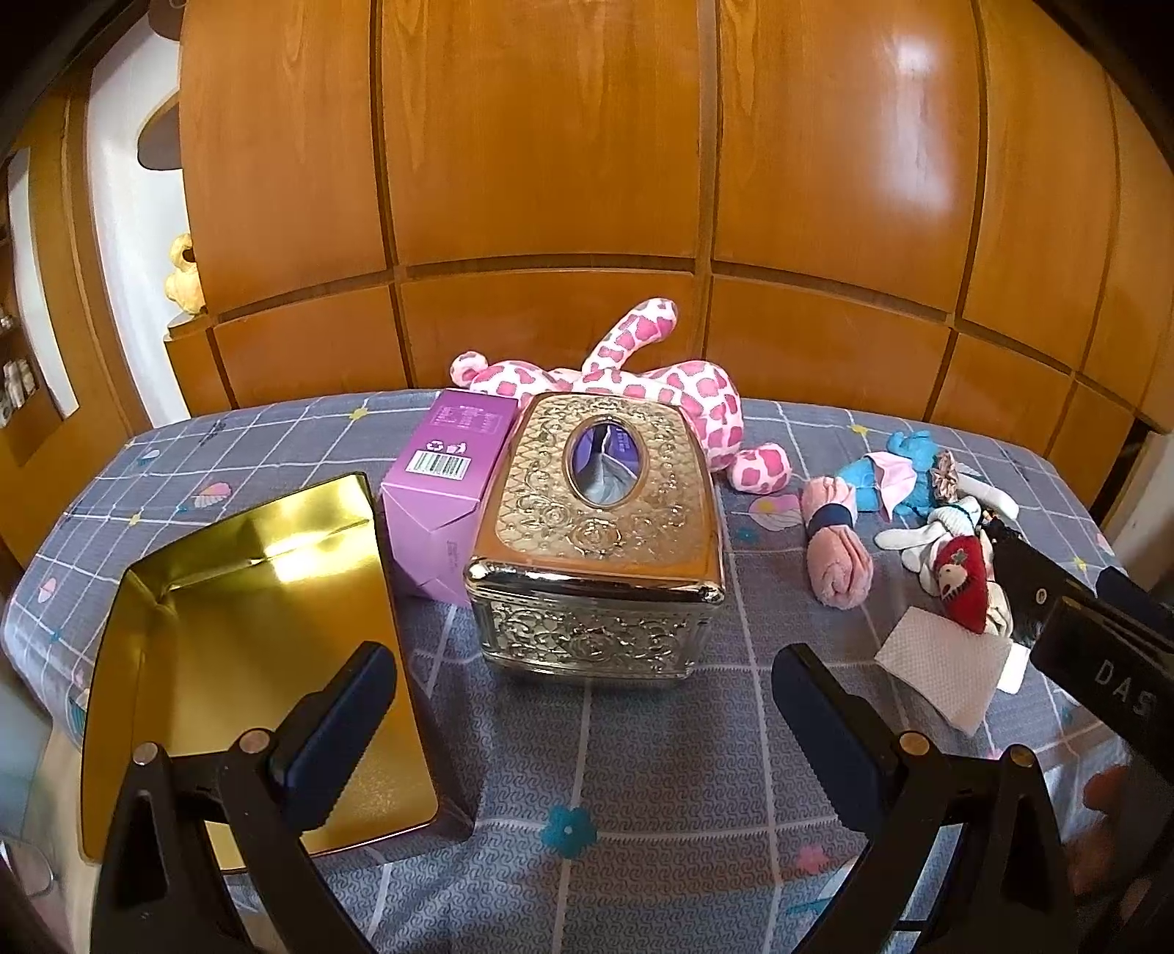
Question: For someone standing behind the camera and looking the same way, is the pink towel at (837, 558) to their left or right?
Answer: Right.

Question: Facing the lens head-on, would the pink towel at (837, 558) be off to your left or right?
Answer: Left.

